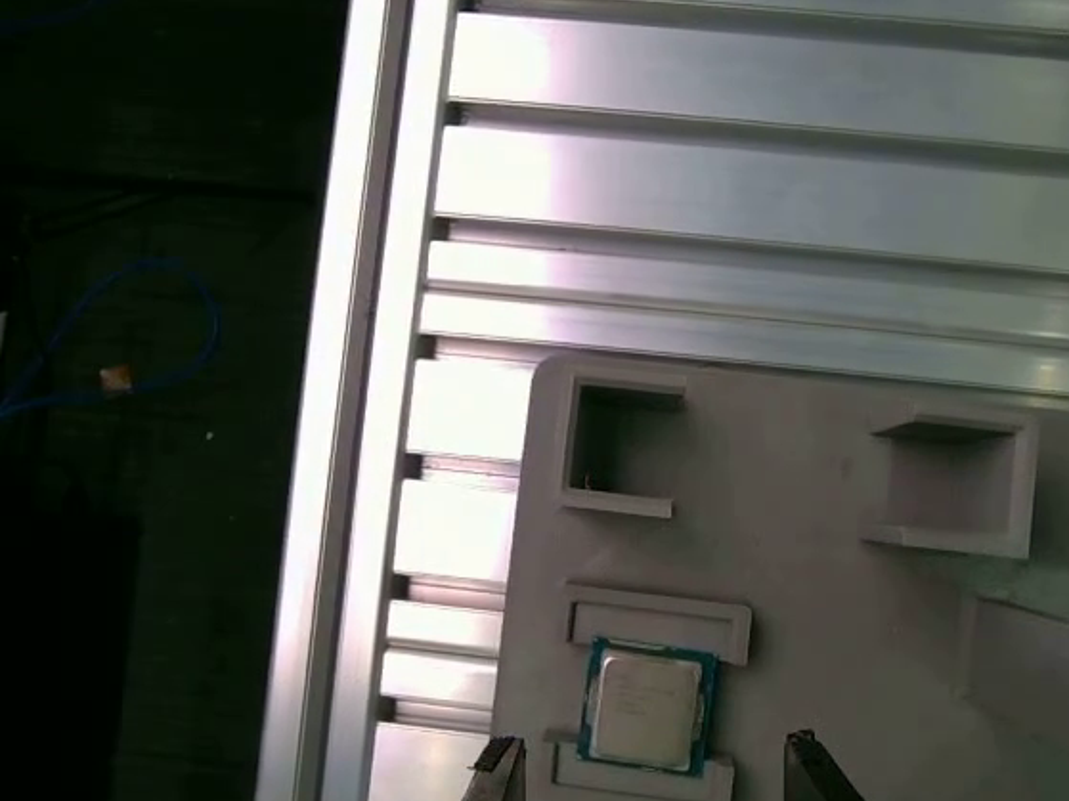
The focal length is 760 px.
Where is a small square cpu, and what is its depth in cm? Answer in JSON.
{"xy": [647, 708], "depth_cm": 22.2}
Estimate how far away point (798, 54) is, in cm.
25.0
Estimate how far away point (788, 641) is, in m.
0.235
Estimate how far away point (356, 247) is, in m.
0.253
